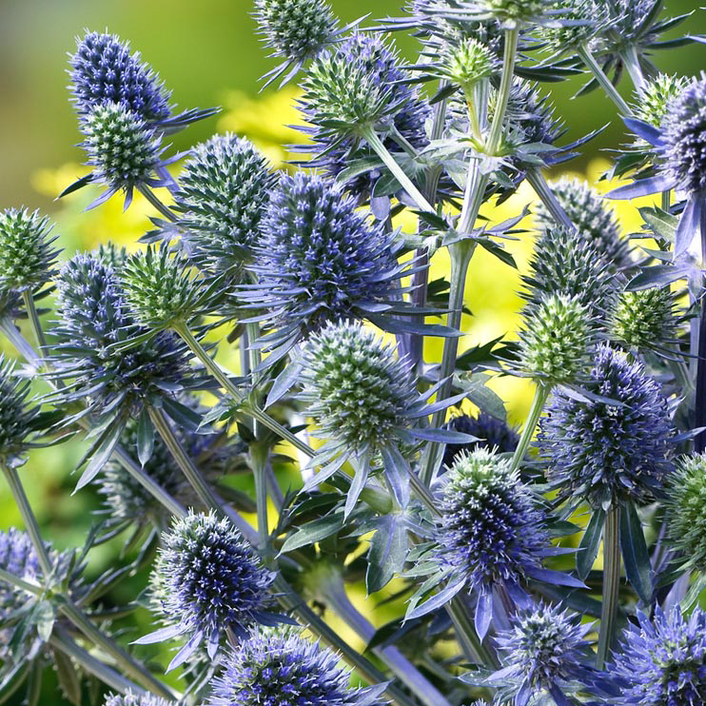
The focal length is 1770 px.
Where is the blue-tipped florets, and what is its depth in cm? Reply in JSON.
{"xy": [609, 435], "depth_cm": 27.4}
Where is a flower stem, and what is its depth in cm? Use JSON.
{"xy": [609, 583], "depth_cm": 28.5}
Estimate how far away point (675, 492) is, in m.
0.28
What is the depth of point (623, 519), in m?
0.28
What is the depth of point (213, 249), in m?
0.29
